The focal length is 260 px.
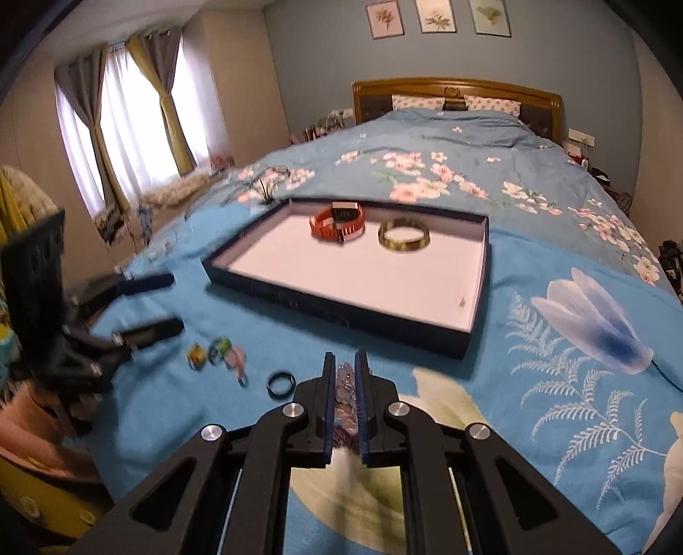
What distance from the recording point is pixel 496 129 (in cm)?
121.3

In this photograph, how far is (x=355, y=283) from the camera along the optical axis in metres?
0.258

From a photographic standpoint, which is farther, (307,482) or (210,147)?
(210,147)

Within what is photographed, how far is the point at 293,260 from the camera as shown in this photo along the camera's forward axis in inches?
12.11

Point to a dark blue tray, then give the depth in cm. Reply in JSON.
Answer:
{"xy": [337, 316], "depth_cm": 21.3}

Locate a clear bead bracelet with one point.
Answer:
[346,393]

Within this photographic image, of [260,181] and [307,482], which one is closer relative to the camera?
[307,482]

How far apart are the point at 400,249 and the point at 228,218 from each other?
34.0 cm

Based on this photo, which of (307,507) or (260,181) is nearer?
(307,507)

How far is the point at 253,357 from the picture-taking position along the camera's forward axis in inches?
8.22

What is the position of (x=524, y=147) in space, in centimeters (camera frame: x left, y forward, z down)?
(-102.6, 104.0, -83.9)

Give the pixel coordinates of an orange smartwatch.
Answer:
(337, 222)

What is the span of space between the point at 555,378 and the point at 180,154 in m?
2.860

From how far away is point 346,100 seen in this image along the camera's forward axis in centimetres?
205.1

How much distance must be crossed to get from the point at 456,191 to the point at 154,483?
0.667 m

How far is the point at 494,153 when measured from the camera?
91.0 cm

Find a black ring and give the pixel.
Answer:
(281,383)

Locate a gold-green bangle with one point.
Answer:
(404, 235)

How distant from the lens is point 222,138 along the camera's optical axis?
6.749 ft

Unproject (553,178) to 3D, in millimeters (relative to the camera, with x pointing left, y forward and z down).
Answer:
(-798, 678, -444)

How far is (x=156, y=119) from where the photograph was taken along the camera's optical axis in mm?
1582

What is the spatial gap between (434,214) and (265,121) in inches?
111.53
